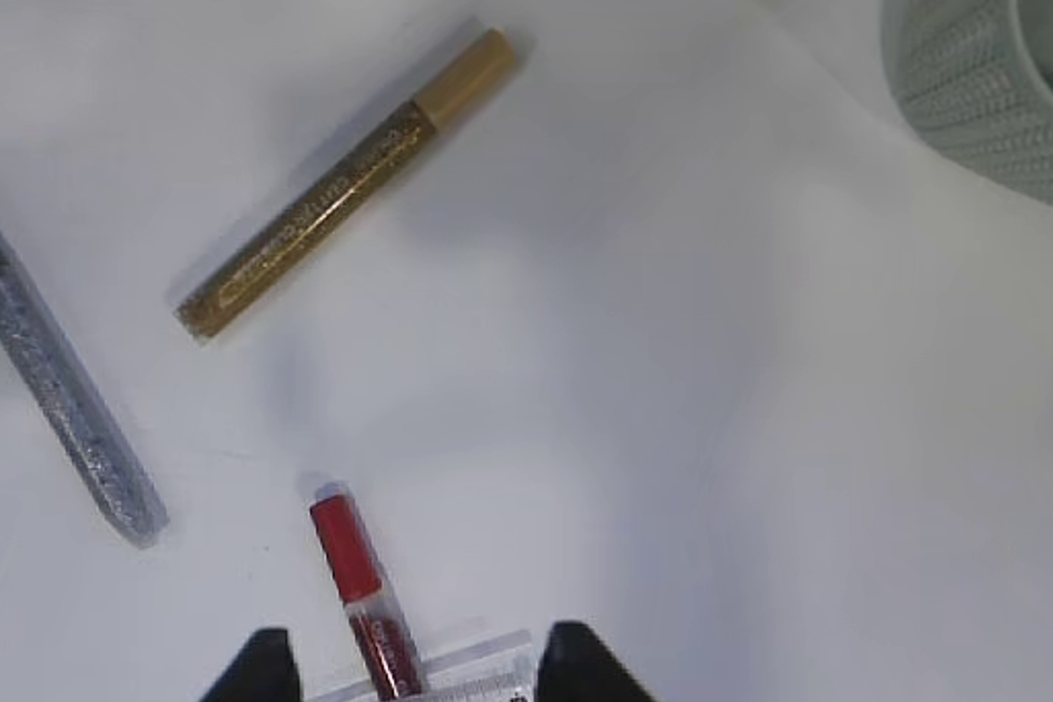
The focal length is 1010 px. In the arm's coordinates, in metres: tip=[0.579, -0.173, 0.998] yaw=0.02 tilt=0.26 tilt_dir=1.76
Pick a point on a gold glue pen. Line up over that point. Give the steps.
Gold glue pen: pixel (479, 70)
Spot straight below the gripper: (427, 413)
Error right in the image ≈ 0.015 m
Error up in the image ≈ 0.104 m
Image right, in the arm's axes = (cos(yaw), sin(yaw)) = (cos(0.02), sin(0.02)) = (1.000, 0.020)
Image up, in the arm's axes = (-sin(yaw), cos(yaw)) = (-0.020, 1.000)
Move = error right × image right + error up × image up = 0.015 × (1.000, 0.020) + 0.104 × (-0.020, 1.000) = (0.013, 0.104) m
Goal = tip + move = (0.579, -0.173) + (0.013, 0.104) = (0.592, -0.069) m
Distance to move = √(0.013² + 0.104²) = 0.105 m
Lined up before the move (within 0.02 m)? 0.105 ≥ 0.02, so no
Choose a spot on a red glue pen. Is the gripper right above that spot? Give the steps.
Red glue pen: pixel (372, 614)
Spot straight below the gripper: (427, 413)
Error right in the image ≈ -0.016 m
Error up in the image ≈ -0.064 m
Image right, in the arm's axes = (cos(yaw), sin(yaw)) = (cos(0.02), sin(0.02)) = (1.000, 0.020)
Image up, in the arm's axes = (-sin(yaw), cos(yaw)) = (-0.020, 1.000)
Move = error right × image right + error up × image up = -0.016 × (1.000, 0.020) + (-0.064) × (-0.020, 1.000) = (-0.015, -0.064) m
Goal = tip + move = (0.579, -0.173) + (-0.015, -0.064) = (0.564, -0.237) m
Distance to move = √((-0.015)² + (-0.064)²) = 0.066 m
Lined up (within 0.02 m)? 0.066 ≥ 0.02, so no
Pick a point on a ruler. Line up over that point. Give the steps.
Ruler: pixel (483, 682)
Spot straight below the gripper: (427, 413)
Error right in the image ≈ 0.019 m
Error up in the image ≈ -0.086 m
Image right, in the arm's axes = (cos(yaw), sin(yaw)) = (cos(0.02), sin(0.02)) = (1.000, 0.020)
Image up, in the arm's axes = (-sin(yaw), cos(yaw)) = (-0.020, 1.000)
Move = error right × image right + error up × image up = 0.019 × (1.000, 0.020) + (-0.086) × (-0.020, 1.000) = (0.021, -0.086) m
Goal = tip + move = (0.579, -0.173) + (0.021, -0.086) = (0.600, -0.259) m
Distance to move = √(0.021² + (-0.086)²) = 0.089 m
Lined up before the move (within 0.02 m)? 0.089 ≥ 0.02, so no
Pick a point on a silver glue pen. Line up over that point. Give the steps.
Silver glue pen: pixel (50, 368)
Spot straight below the gripper: (427, 413)
Error right in the image ≈ -0.118 m
Error up in the image ≈ 0.013 m
Image right, in the arm's axes = (cos(yaw), sin(yaw)) = (cos(0.02), sin(0.02)) = (1.000, 0.020)
Image up, in the arm's axes = (-sin(yaw), cos(yaw)) = (-0.020, 1.000)
Move = error right × image right + error up × image up = -0.118 × (1.000, 0.020) + 0.013 × (-0.020, 1.000) = (-0.118, 0.011) m
Goal = tip + move = (0.579, -0.173) + (-0.118, 0.011) = (0.461, -0.162) m
Distance to move = √((-0.118)² + 0.011²) = 0.119 m
Lined up before the move (within 0.02 m)? 0.119 ≥ 0.02, so no
